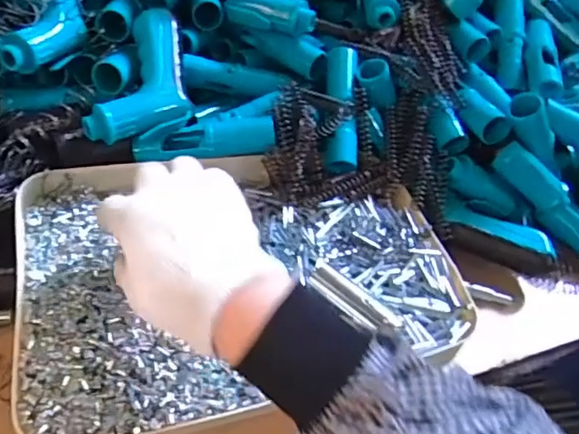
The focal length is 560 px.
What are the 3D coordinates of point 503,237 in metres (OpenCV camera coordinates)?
(0.191, 0.018, 0.512)

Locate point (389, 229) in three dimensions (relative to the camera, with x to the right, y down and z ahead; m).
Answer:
(0.086, 0.011, 0.489)

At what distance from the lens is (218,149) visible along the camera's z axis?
1.561 ft

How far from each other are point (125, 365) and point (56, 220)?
0.478ft

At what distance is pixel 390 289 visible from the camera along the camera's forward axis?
44.6 cm

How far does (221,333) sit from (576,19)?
0.574 m

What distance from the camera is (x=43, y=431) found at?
12.79 inches

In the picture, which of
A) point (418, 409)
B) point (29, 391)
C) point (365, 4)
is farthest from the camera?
point (365, 4)

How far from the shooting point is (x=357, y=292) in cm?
40.5

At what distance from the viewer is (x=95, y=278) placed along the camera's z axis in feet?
1.310

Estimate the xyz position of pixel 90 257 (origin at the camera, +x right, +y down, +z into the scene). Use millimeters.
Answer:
(-149, 30, 417)

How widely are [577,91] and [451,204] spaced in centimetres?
20.5

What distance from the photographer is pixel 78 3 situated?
1.574 feet

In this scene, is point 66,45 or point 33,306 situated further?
point 66,45

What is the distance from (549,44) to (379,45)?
19.8 centimetres

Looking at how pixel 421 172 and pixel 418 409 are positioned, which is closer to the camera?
pixel 418 409

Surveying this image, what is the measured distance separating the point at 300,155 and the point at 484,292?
206 mm

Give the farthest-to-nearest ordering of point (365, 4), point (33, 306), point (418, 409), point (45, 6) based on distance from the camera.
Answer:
point (365, 4) → point (45, 6) → point (33, 306) → point (418, 409)

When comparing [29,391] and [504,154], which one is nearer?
[29,391]

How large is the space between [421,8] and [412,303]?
0.318 metres

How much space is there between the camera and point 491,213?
545mm

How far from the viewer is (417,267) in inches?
18.16

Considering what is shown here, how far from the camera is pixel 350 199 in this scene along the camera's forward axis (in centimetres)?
50.9
